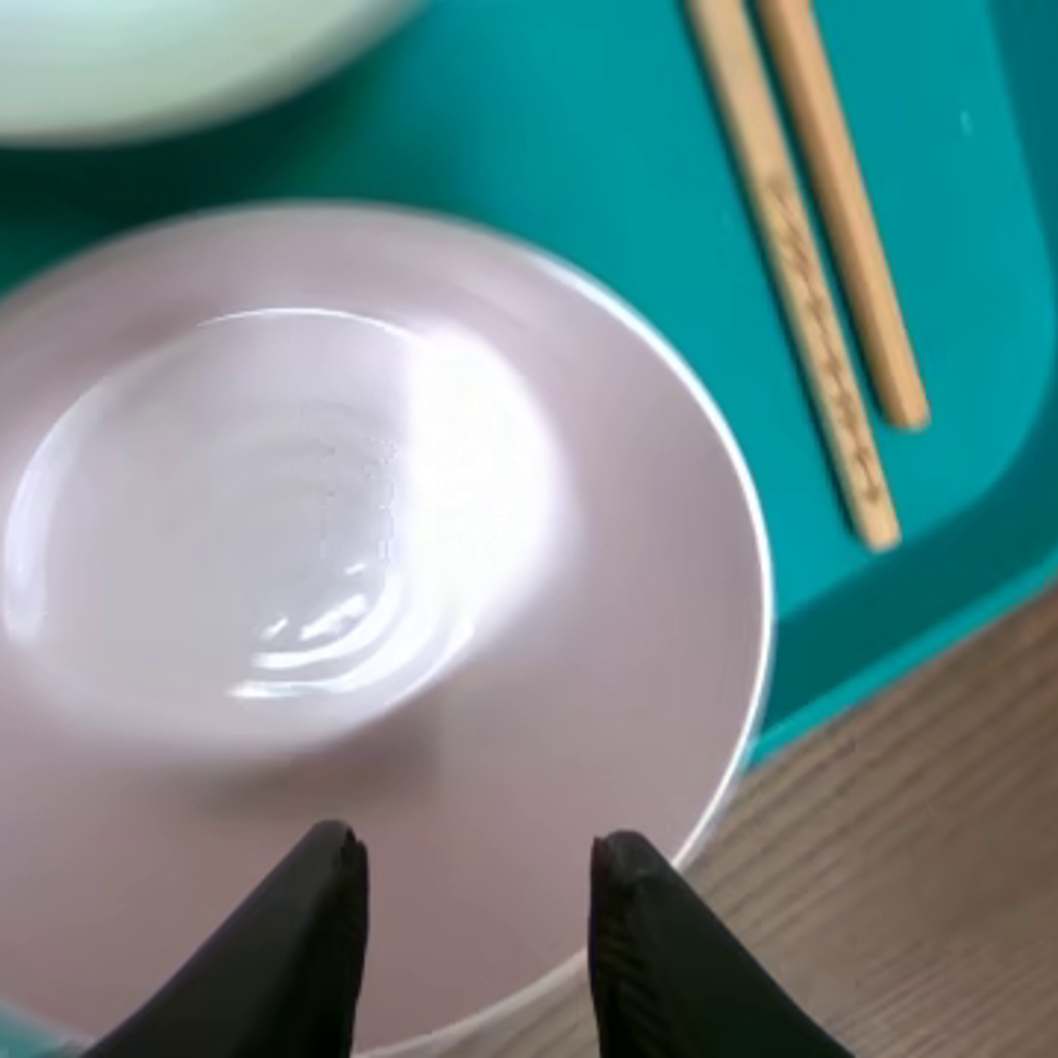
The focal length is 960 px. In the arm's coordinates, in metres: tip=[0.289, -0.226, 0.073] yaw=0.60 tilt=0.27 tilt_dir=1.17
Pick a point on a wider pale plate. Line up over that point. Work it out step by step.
Wider pale plate: at (292, 515)
Spot straight below the gripper: (382, 614)
Gap right in the picture ≈ -0.013 m
Gap up in the picture ≈ 0.018 m
Picture right, in the arm's axes = (cos(yaw), sin(yaw)) = (cos(0.60), sin(0.60)) = (0.825, 0.565)
Picture up, in the arm's axes = (-sin(yaw), cos(yaw)) = (-0.565, 0.825)
Move = gap right × picture right + gap up × picture up = -0.013 × (0.825, 0.565) + 0.018 × (-0.565, 0.825) = (-0.021, 0.008) m
New position = tip + move = (0.289, -0.226) + (-0.021, 0.008) = (0.268, -0.218) m
Length of the move = √((-0.021)² + 0.008²) = 0.022 m
Lined up to begin with (within 0.02 m)? 0.022 ≥ 0.02, so no
